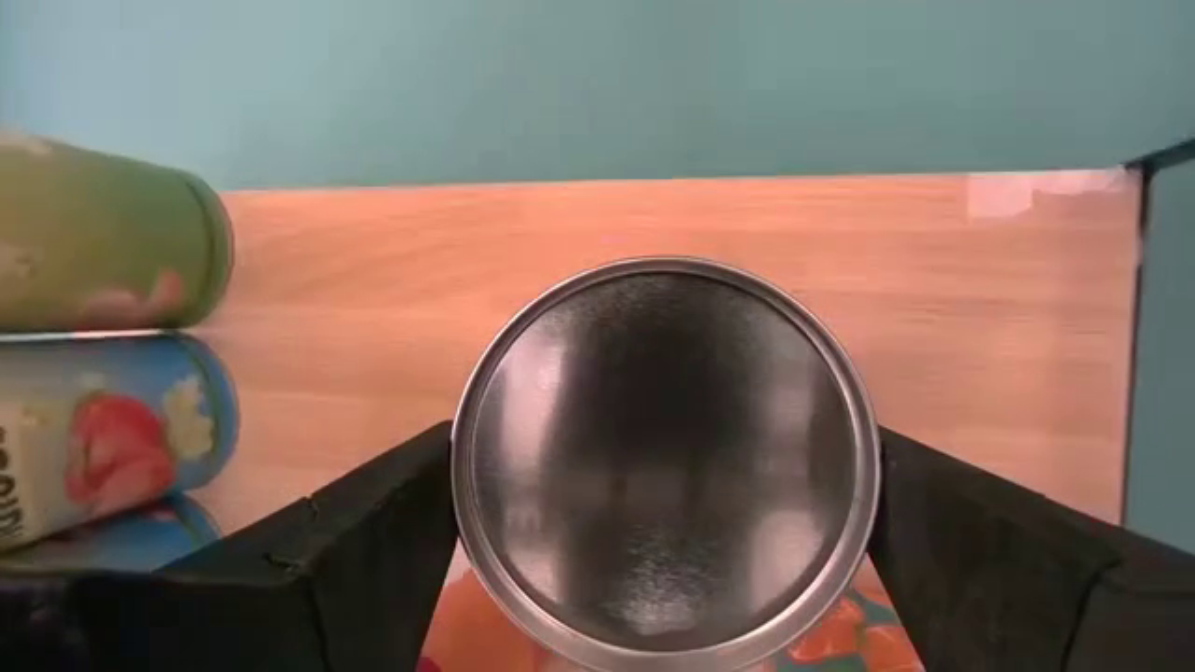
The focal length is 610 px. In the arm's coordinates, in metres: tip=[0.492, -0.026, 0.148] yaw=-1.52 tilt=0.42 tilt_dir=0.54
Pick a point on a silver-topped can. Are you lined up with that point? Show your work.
Silver-topped can: pixel (667, 454)
Going straight down, the gripper lands at: (658, 446)
Offset right in the image: about 0.003 m
Offset up in the image: about 0.001 m
Image right, in the arm's axes = (cos(yaw), sin(yaw)) = (cos(-1.52), sin(-1.52)) = (0.051, -0.999)
Image up, in the arm's axes = (-sin(yaw), cos(yaw)) = (0.999, 0.051)
Move = offset right * image right + offset up * image up = 0.003 * (0.051, -0.999) + 0.001 * (0.999, 0.051) = (0.001, -0.003) m
Target = tip + move = (0.492, -0.026) + (0.001, -0.003) = (0.493, -0.029) m
Distance to move = sqrt(0.001^2 + (-0.003)^2) = 0.003 m
Lined up (within 0.02 m)? 0.003 < 0.02, so yes
